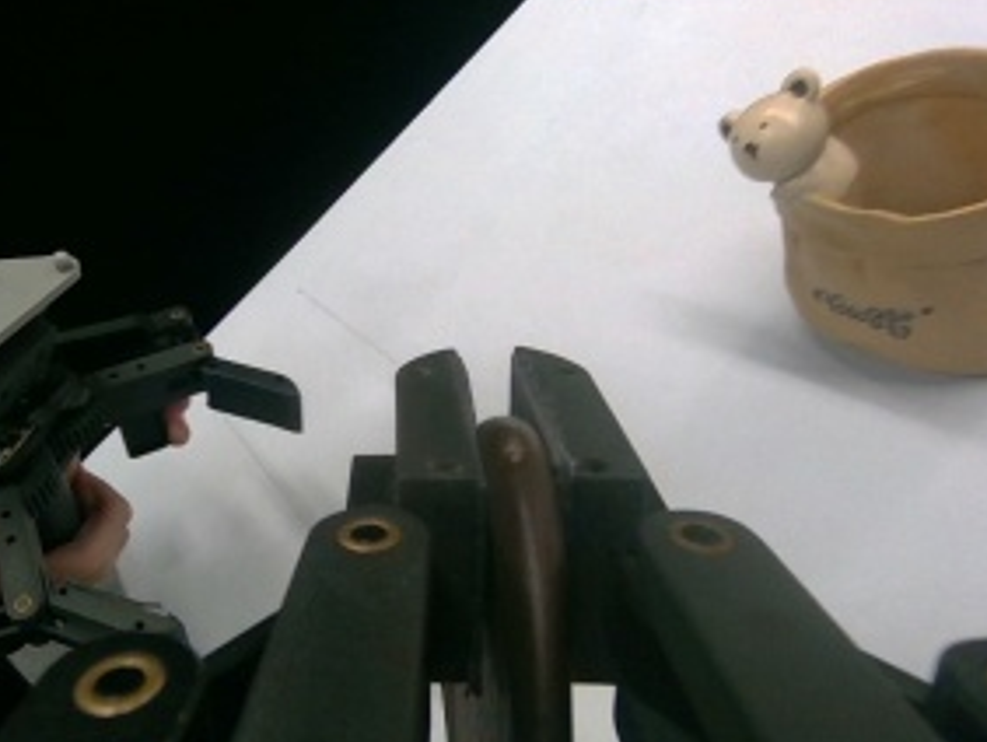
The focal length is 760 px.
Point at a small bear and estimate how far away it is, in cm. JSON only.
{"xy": [782, 127], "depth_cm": 21.8}
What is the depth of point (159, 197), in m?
1.08
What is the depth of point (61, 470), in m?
0.28
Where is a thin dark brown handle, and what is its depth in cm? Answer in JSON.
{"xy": [523, 628], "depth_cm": 7.6}
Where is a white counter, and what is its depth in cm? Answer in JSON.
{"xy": [586, 222], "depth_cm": 39.9}
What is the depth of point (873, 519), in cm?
23.7
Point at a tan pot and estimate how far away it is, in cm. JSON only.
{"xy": [946, 222], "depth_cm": 19.7}
